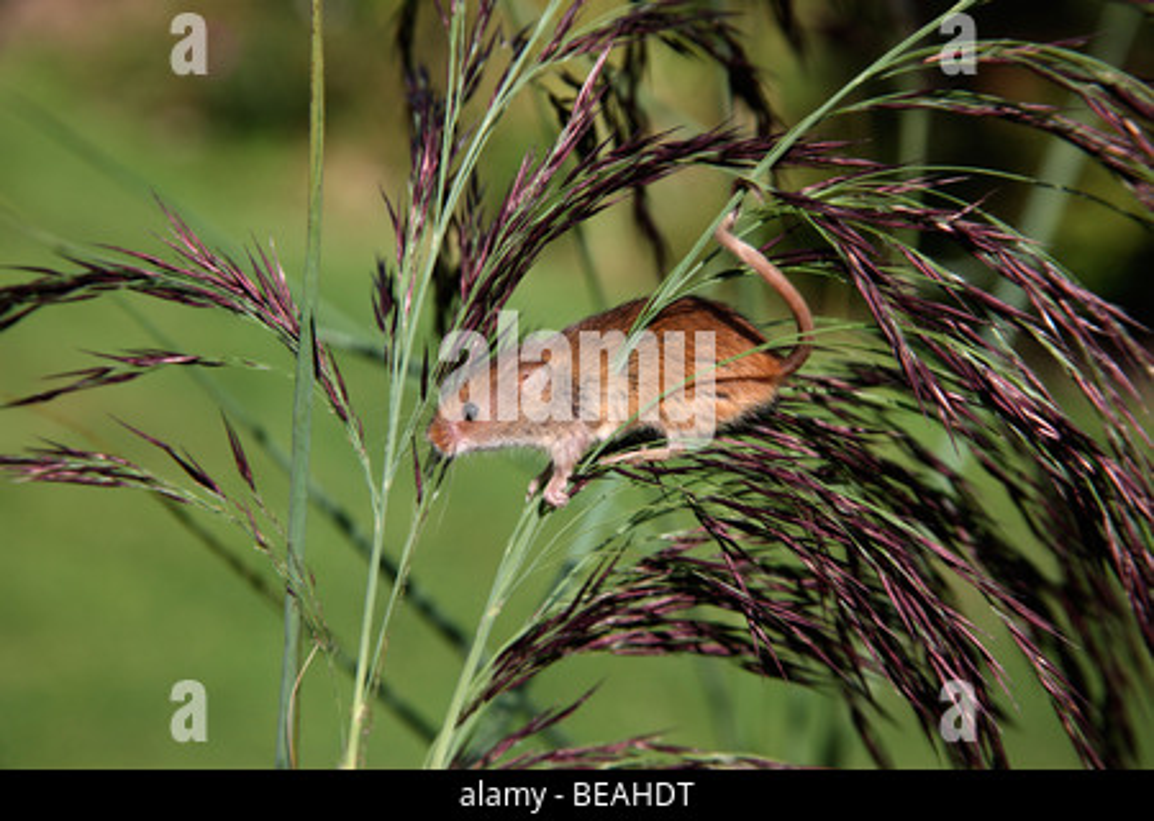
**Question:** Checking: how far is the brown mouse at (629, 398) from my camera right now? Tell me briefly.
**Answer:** About 0.310 m from the camera.

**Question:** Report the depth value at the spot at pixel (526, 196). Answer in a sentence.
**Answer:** I'd estimate 0.232 m.

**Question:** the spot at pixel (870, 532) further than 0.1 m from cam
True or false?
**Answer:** true

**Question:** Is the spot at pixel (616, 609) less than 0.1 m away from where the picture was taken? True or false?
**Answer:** false

